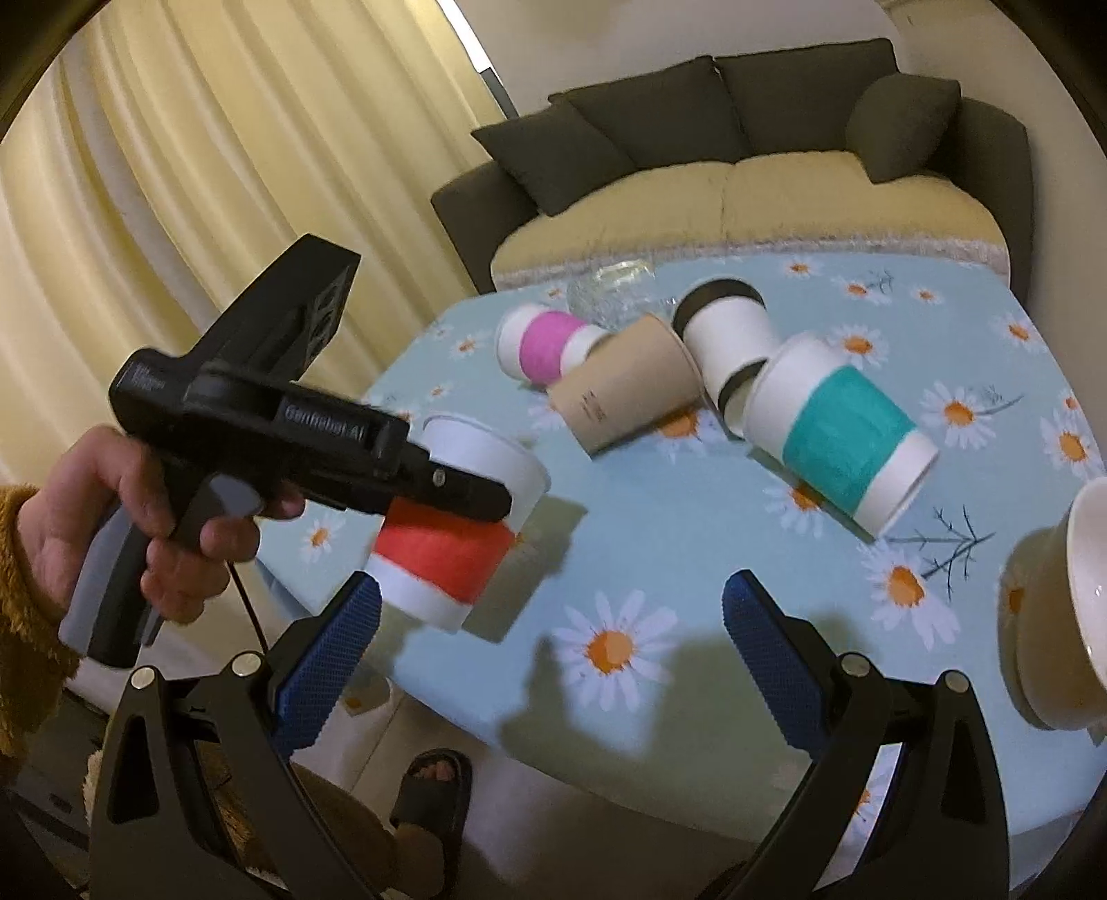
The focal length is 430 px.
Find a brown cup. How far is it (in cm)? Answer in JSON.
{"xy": [640, 376], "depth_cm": 25.0}
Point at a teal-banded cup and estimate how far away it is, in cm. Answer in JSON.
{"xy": [816, 414], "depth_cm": 16.4}
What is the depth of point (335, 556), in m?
0.331
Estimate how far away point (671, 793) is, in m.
0.132
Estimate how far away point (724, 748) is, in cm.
13.6
